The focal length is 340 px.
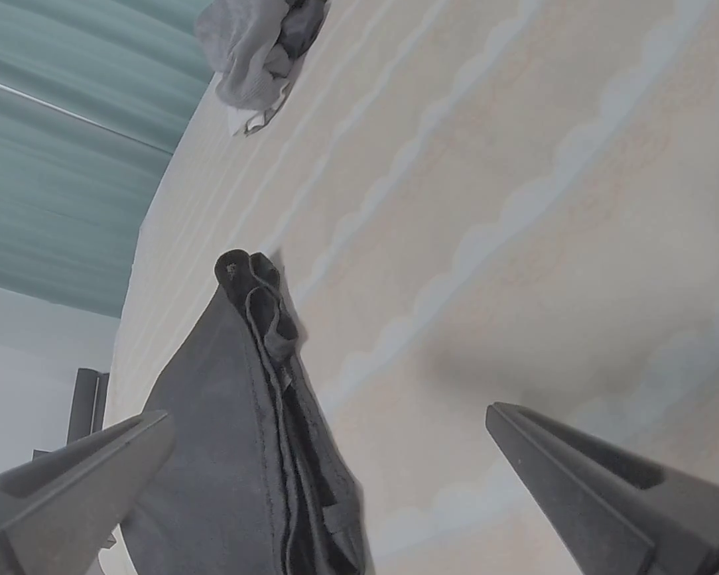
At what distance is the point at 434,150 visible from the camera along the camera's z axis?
167mm

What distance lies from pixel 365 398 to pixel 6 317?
293.6cm

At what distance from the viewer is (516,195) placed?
129 mm

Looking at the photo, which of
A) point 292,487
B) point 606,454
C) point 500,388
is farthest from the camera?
point 292,487

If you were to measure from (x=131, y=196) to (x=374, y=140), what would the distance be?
1.951m

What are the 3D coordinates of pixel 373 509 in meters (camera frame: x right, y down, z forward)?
(0.008, 0.101, 0.145)

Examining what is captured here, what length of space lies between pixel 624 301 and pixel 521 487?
2.63 inches

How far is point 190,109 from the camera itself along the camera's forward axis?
138.5 cm

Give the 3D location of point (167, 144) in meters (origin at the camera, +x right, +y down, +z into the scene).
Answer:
(-0.967, -0.711, 1.477)

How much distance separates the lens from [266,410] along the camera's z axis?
0.660 feet

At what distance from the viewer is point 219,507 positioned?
8.23 inches

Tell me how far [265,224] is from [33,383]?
2951mm

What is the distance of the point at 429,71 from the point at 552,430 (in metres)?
0.194

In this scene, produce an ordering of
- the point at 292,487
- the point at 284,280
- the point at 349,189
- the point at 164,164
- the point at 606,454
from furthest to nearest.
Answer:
1. the point at 164,164
2. the point at 284,280
3. the point at 349,189
4. the point at 292,487
5. the point at 606,454

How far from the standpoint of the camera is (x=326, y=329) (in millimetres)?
202

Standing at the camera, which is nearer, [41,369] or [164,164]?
[164,164]

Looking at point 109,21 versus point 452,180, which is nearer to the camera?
point 452,180

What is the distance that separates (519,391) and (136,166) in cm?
196.1

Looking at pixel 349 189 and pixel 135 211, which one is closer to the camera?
pixel 349 189

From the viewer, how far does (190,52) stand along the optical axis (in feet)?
3.863

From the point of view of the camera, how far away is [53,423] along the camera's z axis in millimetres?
1880

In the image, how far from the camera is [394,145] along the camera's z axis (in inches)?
7.55

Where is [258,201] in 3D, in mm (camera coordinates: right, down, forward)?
(-102, -86, 330)
